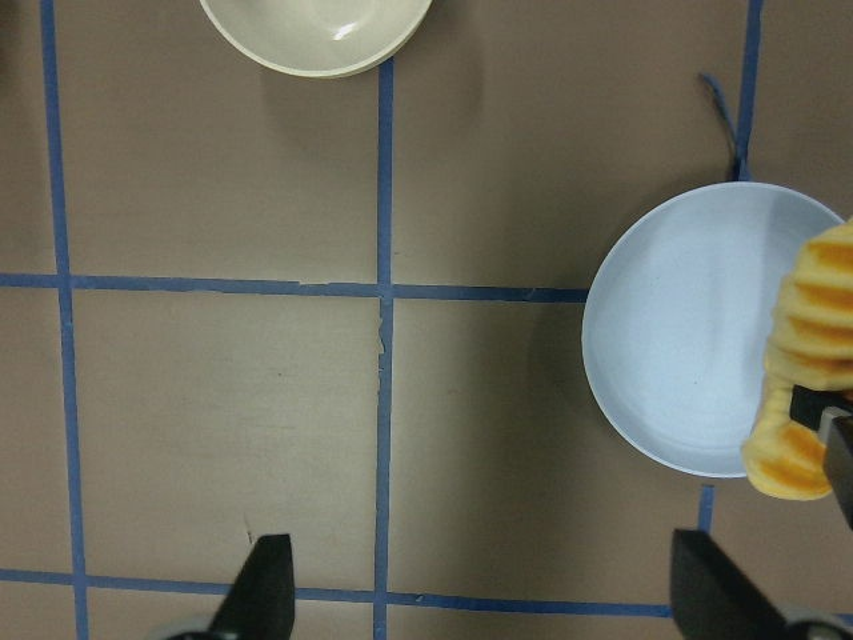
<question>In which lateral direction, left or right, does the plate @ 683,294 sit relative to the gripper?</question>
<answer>Right.</answer>
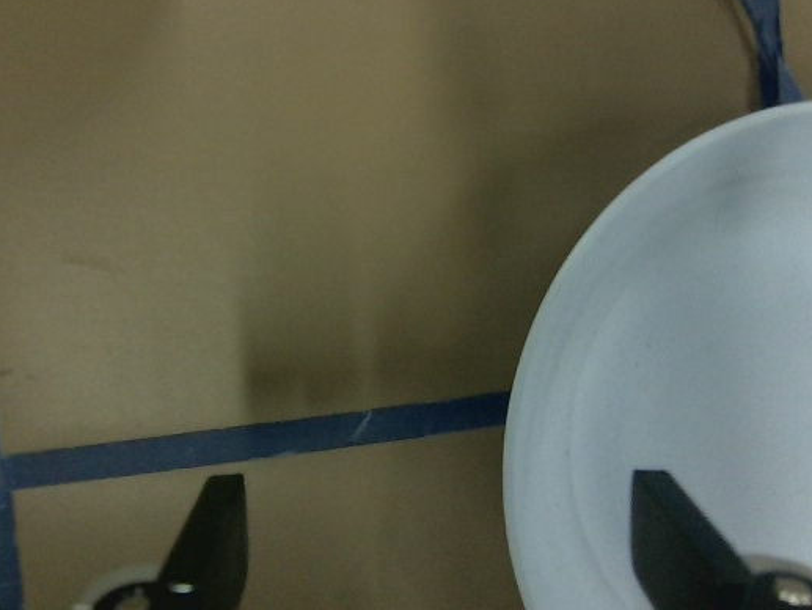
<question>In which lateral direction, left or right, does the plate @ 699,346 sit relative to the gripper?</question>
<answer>Right.</answer>
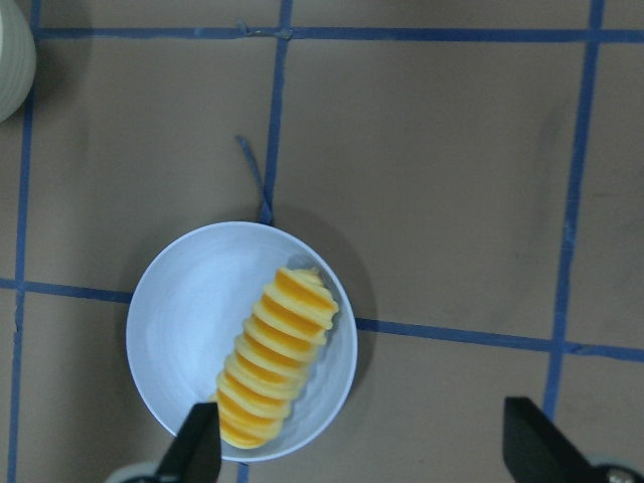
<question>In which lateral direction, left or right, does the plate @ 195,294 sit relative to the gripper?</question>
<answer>Left.</answer>
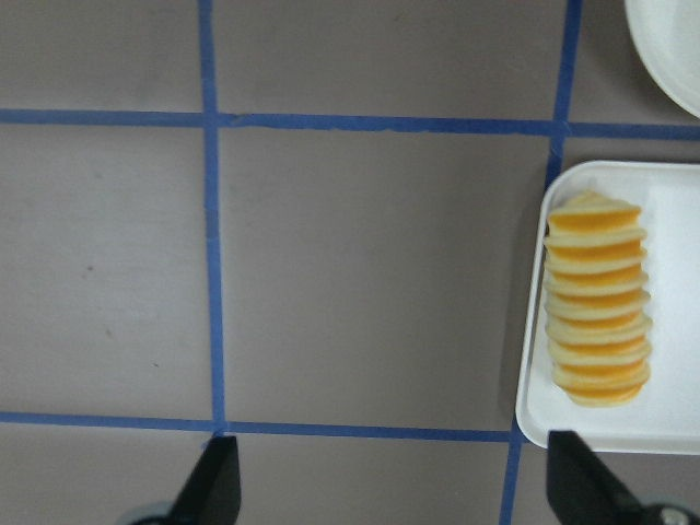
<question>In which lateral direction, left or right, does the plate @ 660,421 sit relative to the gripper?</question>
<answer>Right.</answer>
